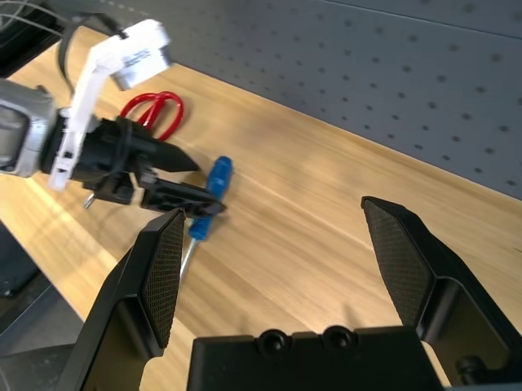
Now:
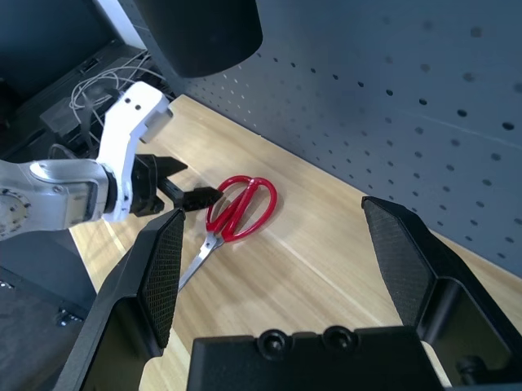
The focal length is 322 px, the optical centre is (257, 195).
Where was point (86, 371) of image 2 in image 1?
on the gripper
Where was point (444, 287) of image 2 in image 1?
on the gripper
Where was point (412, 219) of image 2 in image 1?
on the gripper
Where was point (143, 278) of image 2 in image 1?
on the gripper
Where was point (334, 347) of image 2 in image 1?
on the gripper
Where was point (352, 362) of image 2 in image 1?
on the gripper
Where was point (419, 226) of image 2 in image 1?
on the gripper
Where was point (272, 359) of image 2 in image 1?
on the gripper
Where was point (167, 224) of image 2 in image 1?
on the gripper
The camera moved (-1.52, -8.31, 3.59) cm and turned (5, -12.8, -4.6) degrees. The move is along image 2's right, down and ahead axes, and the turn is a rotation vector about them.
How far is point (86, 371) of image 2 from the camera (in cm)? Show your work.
Same point in image 1: it moves with the camera, so can't triangulate
Depth ~ 6.5 cm
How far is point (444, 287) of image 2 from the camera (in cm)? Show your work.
Same point in image 1: it moves with the camera, so can't triangulate
Depth ~ 8.1 cm
